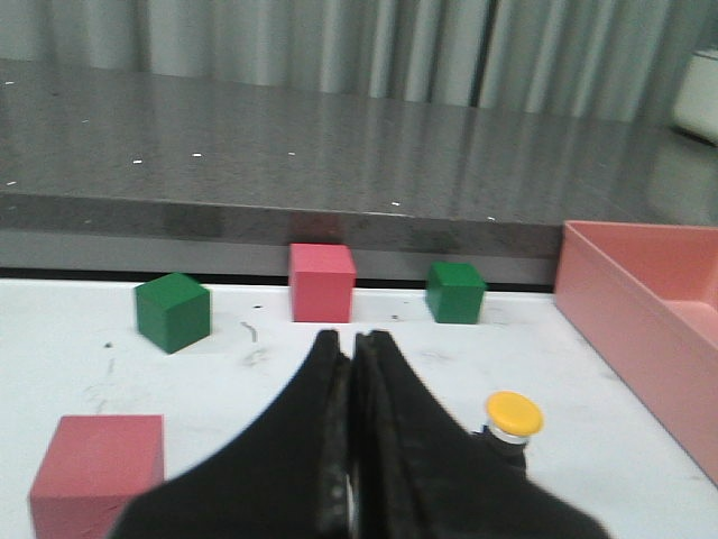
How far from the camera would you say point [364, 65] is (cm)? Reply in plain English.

Seen from the camera, point [364, 65] lies at a depth of 116.9 cm.

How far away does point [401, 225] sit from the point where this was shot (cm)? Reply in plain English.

The camera sees point [401, 225] at a depth of 60.4 cm.

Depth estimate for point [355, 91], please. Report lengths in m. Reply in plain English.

The estimated depth of point [355, 91] from the camera is 1.190 m.

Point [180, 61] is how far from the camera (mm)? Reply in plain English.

Point [180, 61] appears at a camera distance of 1083 mm.

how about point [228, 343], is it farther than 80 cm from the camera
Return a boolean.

false

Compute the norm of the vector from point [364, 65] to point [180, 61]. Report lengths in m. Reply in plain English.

Point [364, 65] and point [180, 61] sit about 0.371 m from each other.

